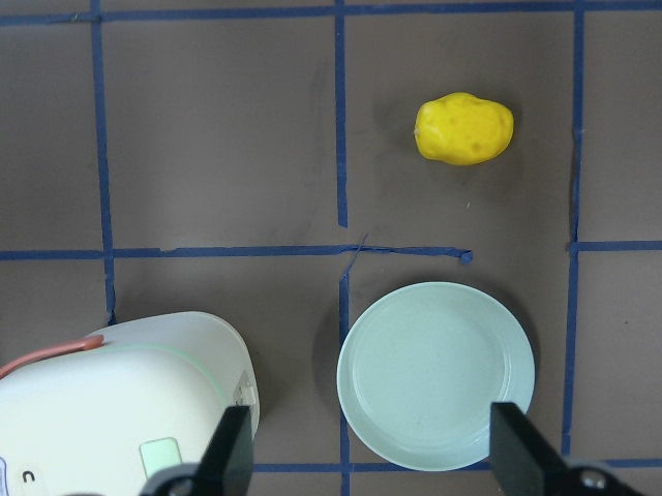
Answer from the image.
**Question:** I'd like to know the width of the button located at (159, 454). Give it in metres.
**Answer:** Roughly 0.026 m.

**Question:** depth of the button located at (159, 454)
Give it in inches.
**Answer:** Roughly 12.8 in.

